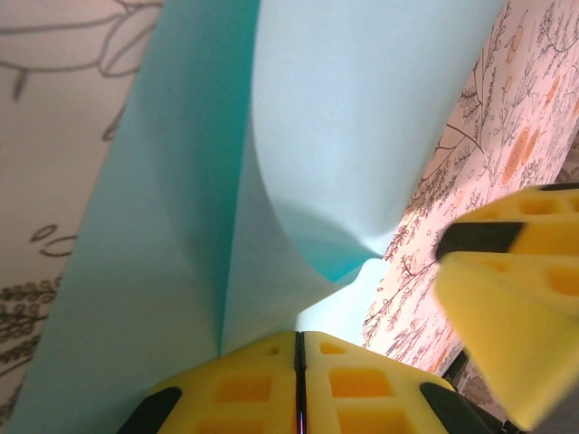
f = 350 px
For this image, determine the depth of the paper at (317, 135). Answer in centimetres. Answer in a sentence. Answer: I'd say 7.2cm.
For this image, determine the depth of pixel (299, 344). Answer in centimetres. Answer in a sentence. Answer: I'd say 8.2cm.
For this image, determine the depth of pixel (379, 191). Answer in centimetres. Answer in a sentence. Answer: I'd say 10.2cm.
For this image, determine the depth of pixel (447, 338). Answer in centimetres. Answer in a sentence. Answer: I'd say 30.8cm.
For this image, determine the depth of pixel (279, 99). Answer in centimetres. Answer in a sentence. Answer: I'd say 6.1cm.
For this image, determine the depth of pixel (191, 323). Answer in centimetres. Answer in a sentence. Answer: I'd say 6.5cm.
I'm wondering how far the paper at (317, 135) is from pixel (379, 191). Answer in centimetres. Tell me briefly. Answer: About 3.7cm apart.
